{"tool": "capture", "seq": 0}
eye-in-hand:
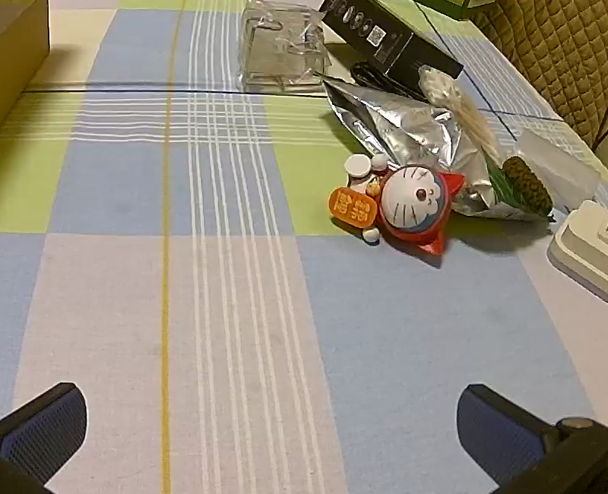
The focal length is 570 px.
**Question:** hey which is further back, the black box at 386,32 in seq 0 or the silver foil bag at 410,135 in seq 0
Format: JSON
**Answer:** {"result": "black box"}

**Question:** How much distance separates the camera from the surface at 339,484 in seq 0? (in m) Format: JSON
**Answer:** {"result_m": 0.233}

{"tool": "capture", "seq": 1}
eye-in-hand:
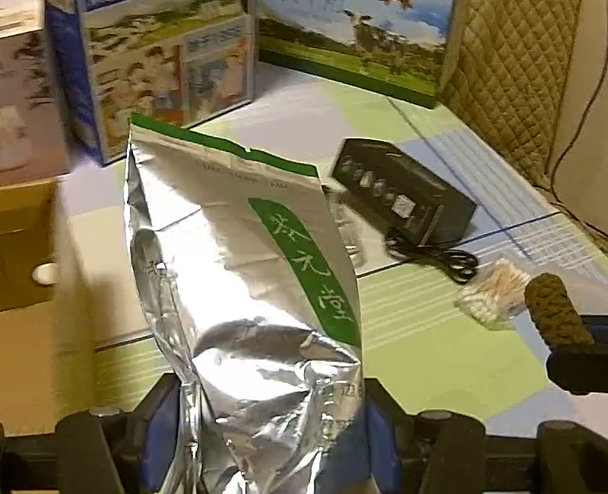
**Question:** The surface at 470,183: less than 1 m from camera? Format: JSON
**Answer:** {"result": true}

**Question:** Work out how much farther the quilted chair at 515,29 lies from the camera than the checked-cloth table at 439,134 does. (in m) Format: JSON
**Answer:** {"result_m": 0.233}

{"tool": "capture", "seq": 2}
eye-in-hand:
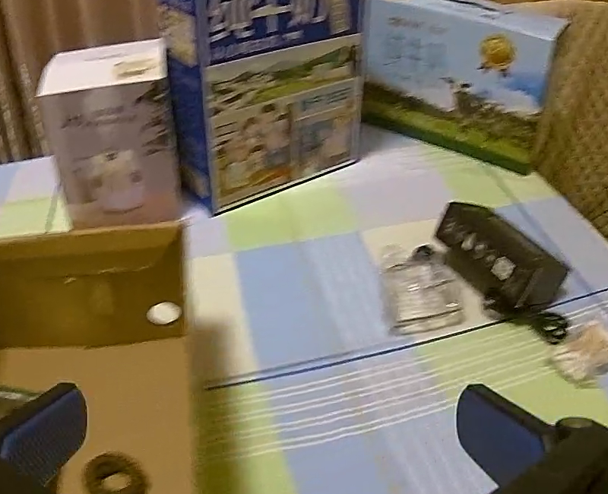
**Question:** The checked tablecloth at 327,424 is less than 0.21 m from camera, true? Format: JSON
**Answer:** {"result": false}

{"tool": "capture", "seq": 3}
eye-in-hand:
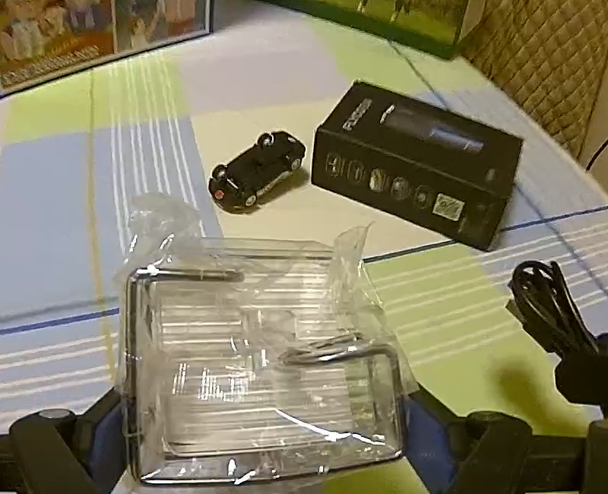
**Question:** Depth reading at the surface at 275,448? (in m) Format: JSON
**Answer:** {"result_m": 0.133}

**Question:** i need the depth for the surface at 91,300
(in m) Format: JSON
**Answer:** {"result_m": 0.289}

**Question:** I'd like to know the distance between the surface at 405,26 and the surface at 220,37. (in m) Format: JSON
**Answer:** {"result_m": 0.187}

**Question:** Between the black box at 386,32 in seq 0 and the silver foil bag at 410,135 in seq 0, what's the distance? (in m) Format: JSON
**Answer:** {"result_m": 0.124}

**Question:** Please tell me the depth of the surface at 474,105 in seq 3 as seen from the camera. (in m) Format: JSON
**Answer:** {"result_m": 0.490}

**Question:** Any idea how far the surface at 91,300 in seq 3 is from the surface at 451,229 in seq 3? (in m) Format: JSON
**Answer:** {"result_m": 0.219}

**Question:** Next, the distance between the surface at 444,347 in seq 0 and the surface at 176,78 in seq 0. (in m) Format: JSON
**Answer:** {"result_m": 0.315}

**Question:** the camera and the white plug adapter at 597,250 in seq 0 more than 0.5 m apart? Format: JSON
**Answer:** {"result": false}

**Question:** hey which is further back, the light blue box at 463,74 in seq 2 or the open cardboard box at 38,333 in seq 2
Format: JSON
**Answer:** {"result": "light blue box"}

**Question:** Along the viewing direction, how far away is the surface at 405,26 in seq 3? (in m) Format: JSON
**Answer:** {"result_m": 0.544}

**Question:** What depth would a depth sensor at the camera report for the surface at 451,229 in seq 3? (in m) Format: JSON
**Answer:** {"result_m": 0.349}

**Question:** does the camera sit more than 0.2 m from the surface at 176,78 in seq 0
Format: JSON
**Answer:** {"result": true}

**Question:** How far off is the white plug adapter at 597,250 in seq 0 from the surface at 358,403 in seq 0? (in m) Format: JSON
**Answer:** {"result_m": 0.206}

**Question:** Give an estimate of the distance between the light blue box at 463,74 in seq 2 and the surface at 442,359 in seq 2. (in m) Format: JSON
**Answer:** {"result_m": 0.412}

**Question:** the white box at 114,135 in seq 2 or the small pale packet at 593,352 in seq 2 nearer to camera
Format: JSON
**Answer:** {"result": "small pale packet"}

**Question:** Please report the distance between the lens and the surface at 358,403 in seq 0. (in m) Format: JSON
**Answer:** {"result_m": 0.266}

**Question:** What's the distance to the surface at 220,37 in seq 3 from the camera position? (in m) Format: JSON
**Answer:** {"result_m": 0.528}

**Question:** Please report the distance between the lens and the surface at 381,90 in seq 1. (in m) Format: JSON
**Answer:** {"result_m": 0.757}

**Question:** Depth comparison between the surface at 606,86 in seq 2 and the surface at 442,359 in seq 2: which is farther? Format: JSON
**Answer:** {"result": "surface at 606,86 in seq 2"}

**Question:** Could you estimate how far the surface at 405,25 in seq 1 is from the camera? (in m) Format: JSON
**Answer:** {"result_m": 0.678}

